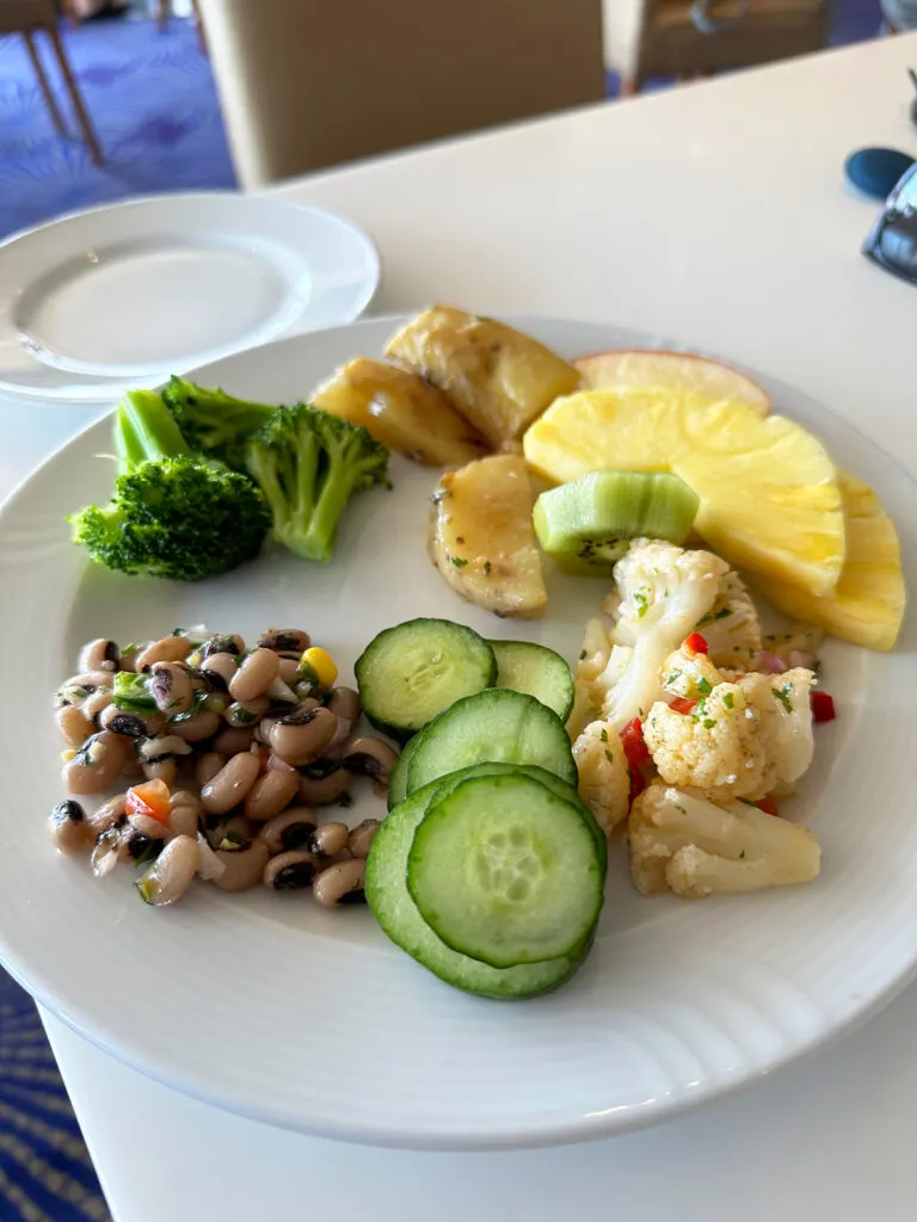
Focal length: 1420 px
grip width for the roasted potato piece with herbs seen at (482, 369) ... 0.029 meters
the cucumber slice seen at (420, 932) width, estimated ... 0.045 meters
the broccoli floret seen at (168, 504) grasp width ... 0.045 meters
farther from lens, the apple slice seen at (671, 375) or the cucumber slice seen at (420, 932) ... the apple slice
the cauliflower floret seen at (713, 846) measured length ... 0.043 meters
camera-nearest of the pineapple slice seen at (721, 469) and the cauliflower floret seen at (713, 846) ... the cauliflower floret
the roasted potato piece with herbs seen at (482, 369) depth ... 0.422 meters
